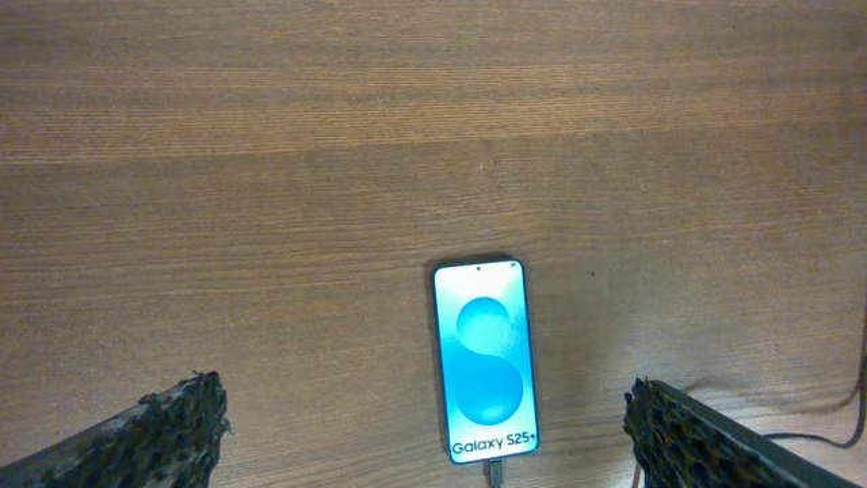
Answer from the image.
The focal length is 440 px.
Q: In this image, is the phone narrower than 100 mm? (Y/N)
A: Y
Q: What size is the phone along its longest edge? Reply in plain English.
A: Best guess, 158 mm.
